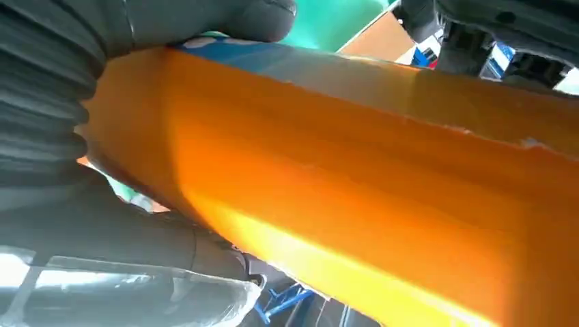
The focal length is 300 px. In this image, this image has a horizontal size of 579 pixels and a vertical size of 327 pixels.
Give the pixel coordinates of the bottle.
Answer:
[342, 197]

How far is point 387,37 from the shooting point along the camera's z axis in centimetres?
78.7

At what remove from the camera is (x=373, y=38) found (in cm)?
79.6

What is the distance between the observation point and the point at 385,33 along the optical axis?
0.787m
